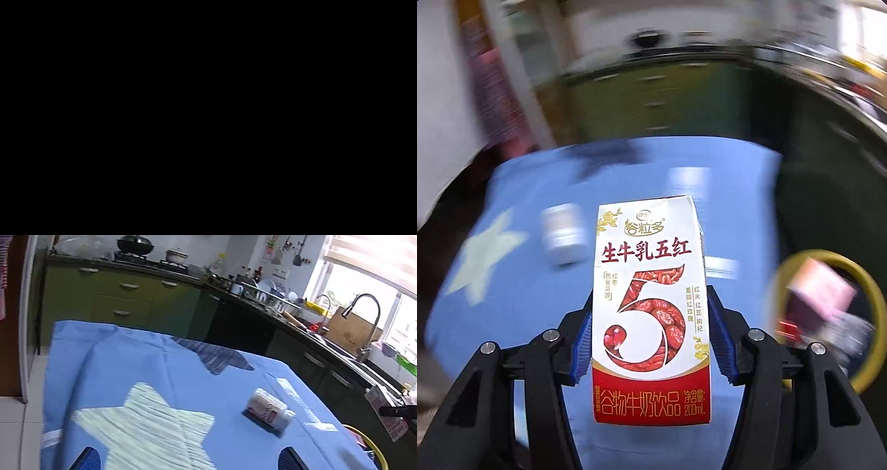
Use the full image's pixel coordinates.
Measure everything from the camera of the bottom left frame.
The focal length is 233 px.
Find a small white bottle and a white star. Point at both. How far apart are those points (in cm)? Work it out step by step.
Small white bottle: pixel (268, 409), depth ≈ 38.2 cm
White star: pixel (149, 442), depth ≈ 28.4 cm
Offset in the image plane ≈ 18.8 cm
Depth offset = 38.2 − 28.4 = 9.8 cm
Straight-line distance = √(offset in the image plane² + depth offset²) = √(18.8² + 9.8²) = 21.2 cm
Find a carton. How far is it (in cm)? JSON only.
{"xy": [386, 415], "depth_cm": 31.4}
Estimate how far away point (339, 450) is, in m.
0.400
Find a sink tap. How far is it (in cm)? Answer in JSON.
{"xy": [379, 307], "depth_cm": 97.4}
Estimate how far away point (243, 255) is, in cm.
204.3
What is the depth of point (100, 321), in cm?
165.2
